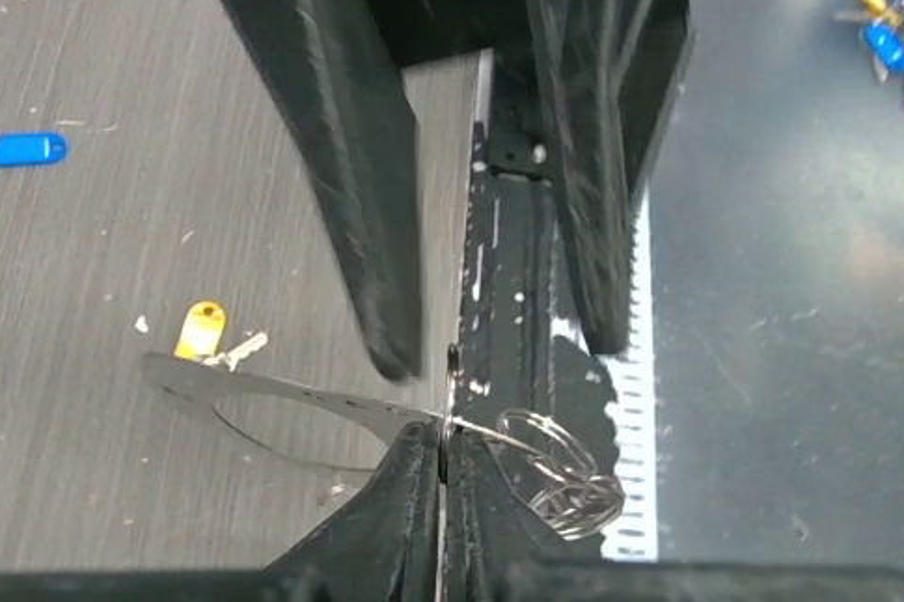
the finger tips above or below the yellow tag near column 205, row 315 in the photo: below
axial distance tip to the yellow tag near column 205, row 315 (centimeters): 24.6
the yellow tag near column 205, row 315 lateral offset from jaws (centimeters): left: 14.6
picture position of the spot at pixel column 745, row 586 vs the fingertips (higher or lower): lower
